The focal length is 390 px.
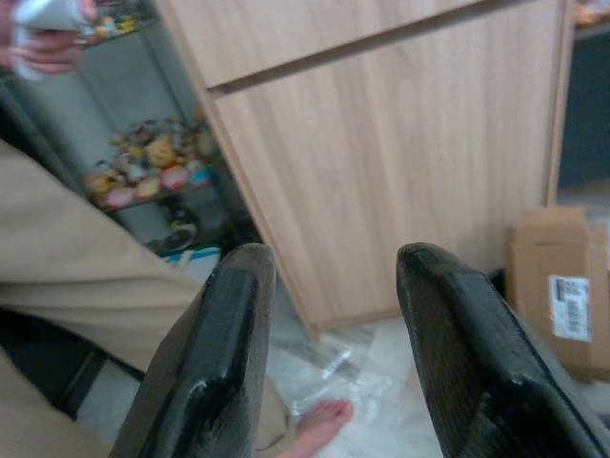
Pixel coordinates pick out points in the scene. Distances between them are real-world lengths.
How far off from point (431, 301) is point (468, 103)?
2.123ft

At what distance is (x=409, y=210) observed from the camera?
0.765 meters

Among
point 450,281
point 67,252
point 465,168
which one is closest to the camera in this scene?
point 450,281

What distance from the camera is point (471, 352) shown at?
6.1cm

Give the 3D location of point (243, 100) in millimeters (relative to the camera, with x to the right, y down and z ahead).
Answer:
(-105, -204, 632)

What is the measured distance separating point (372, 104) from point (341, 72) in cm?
7.3

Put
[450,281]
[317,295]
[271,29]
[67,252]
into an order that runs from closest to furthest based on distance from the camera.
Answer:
1. [450,281]
2. [67,252]
3. [271,29]
4. [317,295]

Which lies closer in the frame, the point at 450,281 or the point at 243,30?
the point at 450,281

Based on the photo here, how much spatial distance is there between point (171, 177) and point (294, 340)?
54.9 centimetres

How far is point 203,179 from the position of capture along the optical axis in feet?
3.353

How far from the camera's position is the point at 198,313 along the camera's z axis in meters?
0.066

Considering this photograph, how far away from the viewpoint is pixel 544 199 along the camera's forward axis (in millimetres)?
749

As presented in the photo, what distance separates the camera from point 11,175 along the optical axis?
0.398 metres

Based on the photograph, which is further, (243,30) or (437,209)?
(437,209)

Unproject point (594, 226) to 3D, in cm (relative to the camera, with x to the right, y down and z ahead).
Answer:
(44.2, 0.2, 59.3)

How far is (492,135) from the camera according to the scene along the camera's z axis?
67.1cm

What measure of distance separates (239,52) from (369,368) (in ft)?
2.401

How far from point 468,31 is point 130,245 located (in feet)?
1.867

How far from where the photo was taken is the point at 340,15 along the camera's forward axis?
560mm

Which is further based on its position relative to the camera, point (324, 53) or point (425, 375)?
point (324, 53)

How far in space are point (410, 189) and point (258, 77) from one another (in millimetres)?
342

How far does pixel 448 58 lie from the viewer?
59.6cm

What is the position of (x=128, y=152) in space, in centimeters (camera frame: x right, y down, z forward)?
(-53.1, -21.7, 114.1)
